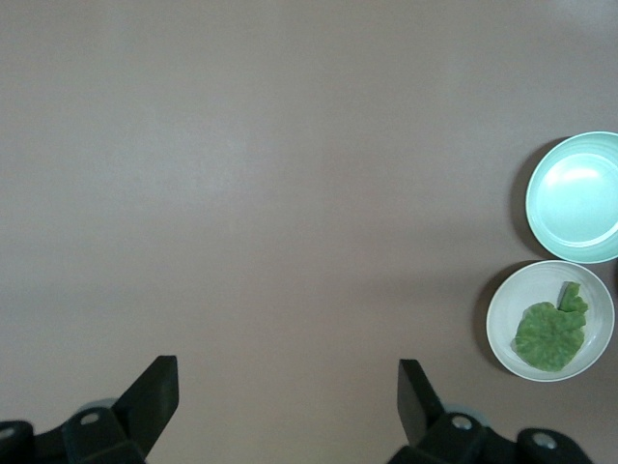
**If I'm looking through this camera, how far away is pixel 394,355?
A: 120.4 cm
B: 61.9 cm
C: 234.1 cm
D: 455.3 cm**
B

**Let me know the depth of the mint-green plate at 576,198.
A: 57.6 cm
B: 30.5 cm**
A

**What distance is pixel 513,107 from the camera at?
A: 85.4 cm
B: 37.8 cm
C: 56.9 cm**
C

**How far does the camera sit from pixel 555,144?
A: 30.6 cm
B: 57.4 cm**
B

